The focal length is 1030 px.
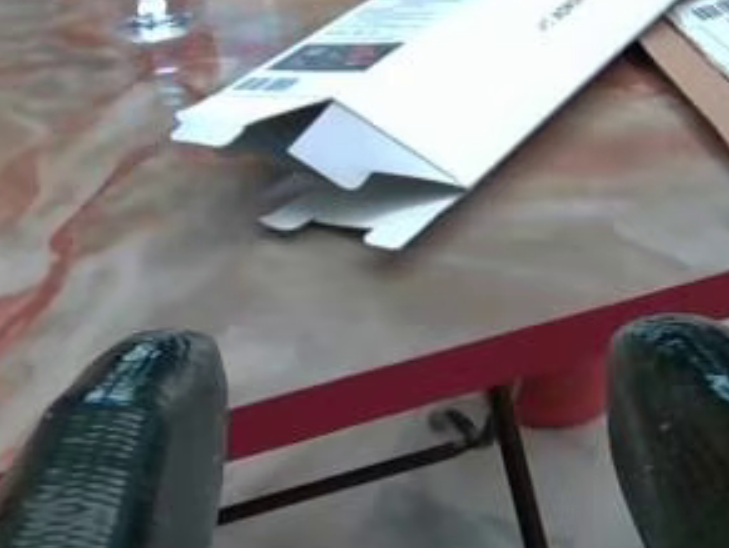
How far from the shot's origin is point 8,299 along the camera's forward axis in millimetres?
328

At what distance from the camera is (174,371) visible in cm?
8.5

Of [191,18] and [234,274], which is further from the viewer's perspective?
[191,18]

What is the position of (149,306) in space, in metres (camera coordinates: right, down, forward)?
(-0.068, 0.010, 0.315)

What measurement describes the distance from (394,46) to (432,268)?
0.373 ft

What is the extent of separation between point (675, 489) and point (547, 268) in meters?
0.23

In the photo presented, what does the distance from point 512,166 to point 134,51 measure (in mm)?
247

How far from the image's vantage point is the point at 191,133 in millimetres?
352

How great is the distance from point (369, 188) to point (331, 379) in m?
0.10

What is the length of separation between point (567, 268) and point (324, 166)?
0.09 m

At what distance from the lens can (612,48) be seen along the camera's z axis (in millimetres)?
408

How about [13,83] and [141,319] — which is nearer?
[141,319]

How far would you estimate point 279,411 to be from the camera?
274 millimetres

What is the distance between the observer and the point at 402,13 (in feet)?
1.39

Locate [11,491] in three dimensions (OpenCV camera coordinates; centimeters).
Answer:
(-2.4, 1.5, 6.7)

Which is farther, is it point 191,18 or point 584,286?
point 191,18

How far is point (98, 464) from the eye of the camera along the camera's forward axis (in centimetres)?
6.9

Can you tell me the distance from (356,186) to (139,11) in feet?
0.81

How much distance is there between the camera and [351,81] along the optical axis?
366 mm

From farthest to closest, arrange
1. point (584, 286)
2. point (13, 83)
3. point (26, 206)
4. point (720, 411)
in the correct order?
point (13, 83) → point (26, 206) → point (584, 286) → point (720, 411)

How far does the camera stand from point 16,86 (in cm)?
50.0

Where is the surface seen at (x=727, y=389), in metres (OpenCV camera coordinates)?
(0.028, 0.009, 0.079)

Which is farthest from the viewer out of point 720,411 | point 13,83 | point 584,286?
point 13,83
